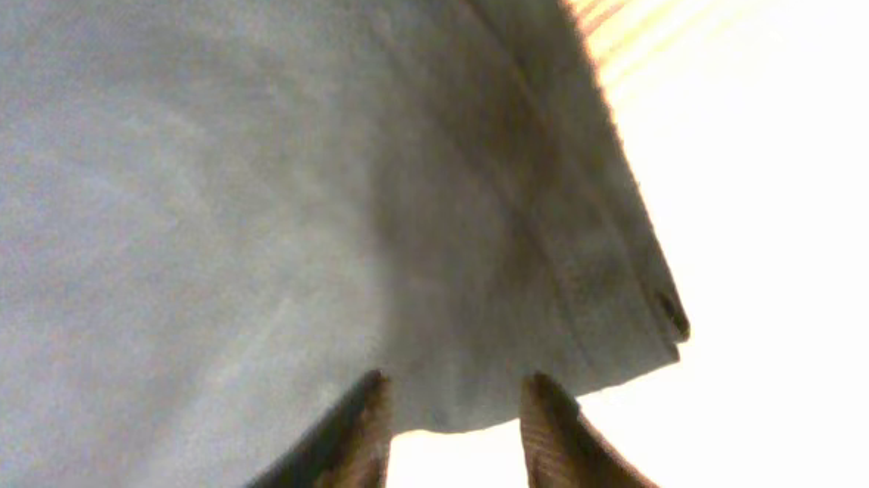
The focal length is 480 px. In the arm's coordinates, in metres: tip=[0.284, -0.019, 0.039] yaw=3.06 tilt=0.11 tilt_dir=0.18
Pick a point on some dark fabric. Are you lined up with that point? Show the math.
Dark fabric: pixel (309, 201)
Where the gripper would land: (472, 274)
Error right in the image ≈ -0.046 m
Error up in the image ≈ 0.019 m
Image right, in the arm's axes = (cos(yaw), sin(yaw)) = (cos(3.06), sin(3.06)) = (-0.997, 0.082)
Image up, in the arm's axes = (-sin(yaw), cos(yaw)) = (-0.082, -0.997)
Move = error right · image right + error up · image up = -0.046 · (-0.997, 0.082) + 0.019 · (-0.082, -0.997) = (0.044, -0.023) m
New position = tip + move = (0.284, -0.019) + (0.044, -0.023) = (0.328, -0.042) m
Length of the move = √(0.044² + (-0.023)²) = 0.050 m
Lined up (within 0.02 m)? 0.050 ≥ 0.02, so no
